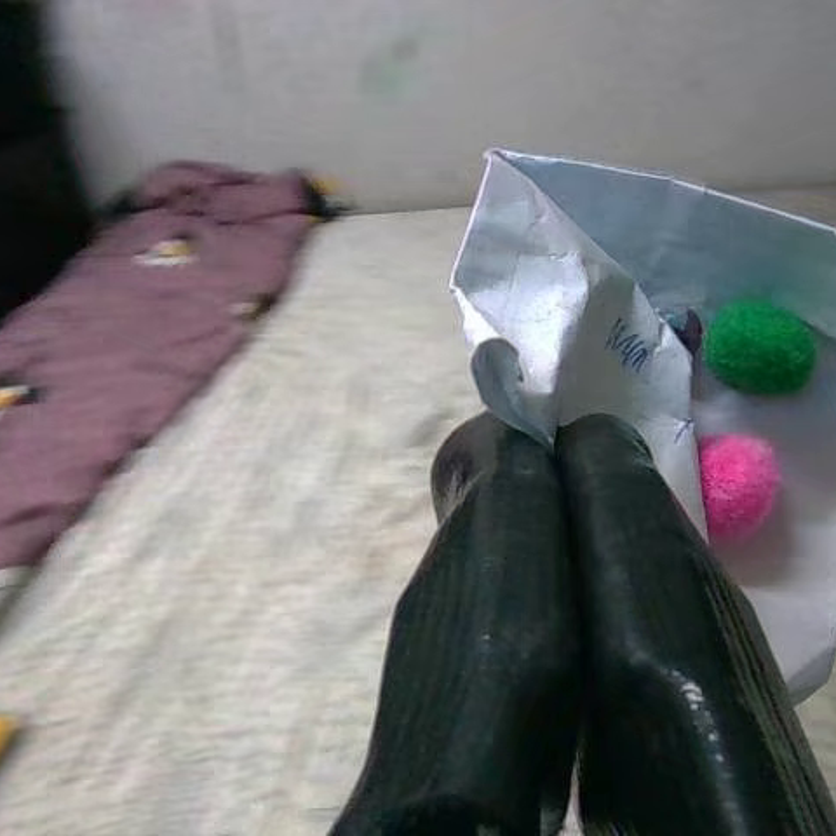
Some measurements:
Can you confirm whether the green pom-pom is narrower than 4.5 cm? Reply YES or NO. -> YES.
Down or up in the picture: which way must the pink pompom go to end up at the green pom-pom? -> Up.
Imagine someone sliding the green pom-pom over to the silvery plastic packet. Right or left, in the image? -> Left.
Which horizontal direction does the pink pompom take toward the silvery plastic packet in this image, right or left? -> Left.
